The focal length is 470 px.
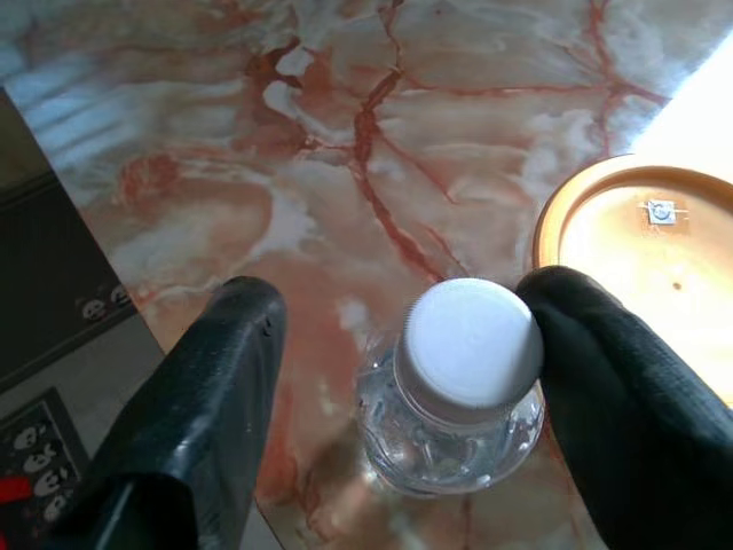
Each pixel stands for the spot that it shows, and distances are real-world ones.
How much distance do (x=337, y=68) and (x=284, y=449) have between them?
242 mm

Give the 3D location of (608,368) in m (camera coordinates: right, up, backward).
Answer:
(0.035, -0.014, -0.068)

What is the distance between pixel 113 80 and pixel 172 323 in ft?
0.607

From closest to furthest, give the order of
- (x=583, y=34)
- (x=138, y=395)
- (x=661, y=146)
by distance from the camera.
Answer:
(x=138, y=395) → (x=661, y=146) → (x=583, y=34)

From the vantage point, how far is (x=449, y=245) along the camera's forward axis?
0.827 ft

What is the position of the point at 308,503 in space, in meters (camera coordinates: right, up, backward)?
(-0.026, -0.098, -0.197)

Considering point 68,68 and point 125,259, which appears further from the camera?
point 68,68

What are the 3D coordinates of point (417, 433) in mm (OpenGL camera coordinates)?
(12, -40, -116)

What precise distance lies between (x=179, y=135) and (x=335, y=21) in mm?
143

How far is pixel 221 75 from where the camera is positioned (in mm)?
307

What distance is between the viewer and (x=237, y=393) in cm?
6.7

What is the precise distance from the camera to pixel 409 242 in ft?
0.829

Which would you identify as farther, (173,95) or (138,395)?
(173,95)

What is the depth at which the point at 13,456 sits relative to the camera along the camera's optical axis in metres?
0.814

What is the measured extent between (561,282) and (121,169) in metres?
0.266

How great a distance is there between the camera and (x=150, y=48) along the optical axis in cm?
31.9

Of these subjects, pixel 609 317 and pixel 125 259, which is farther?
pixel 125 259

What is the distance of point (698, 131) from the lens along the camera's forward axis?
294 mm

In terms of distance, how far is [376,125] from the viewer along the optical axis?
0.949 feet

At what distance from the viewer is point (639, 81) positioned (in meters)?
0.313

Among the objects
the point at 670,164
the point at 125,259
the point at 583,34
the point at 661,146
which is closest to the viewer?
the point at 670,164

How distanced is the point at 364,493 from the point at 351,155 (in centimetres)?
18.4

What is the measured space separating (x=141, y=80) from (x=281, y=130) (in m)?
0.106
